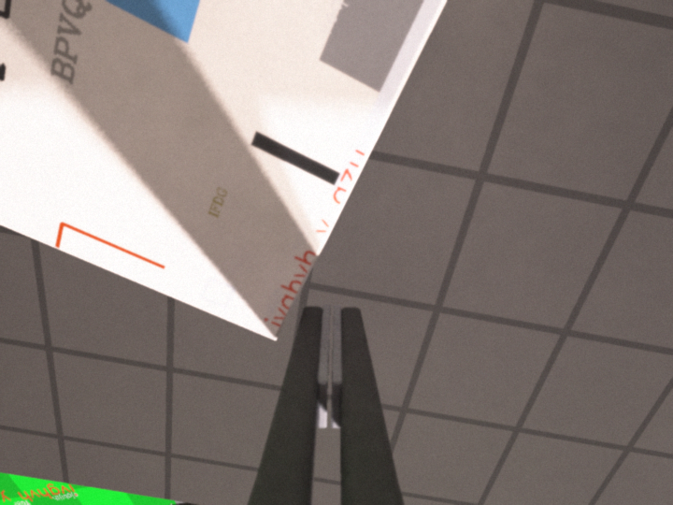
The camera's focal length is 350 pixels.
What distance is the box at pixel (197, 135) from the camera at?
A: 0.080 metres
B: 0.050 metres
A

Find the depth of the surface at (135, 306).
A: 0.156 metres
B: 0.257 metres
A

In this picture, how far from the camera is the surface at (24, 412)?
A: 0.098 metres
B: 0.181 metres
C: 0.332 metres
B

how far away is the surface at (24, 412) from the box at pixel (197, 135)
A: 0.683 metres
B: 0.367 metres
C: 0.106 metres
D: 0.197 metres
D

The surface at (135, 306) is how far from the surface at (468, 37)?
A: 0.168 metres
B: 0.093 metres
A

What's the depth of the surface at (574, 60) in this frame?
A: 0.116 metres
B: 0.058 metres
A

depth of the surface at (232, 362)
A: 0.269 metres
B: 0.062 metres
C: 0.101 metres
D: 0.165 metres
D

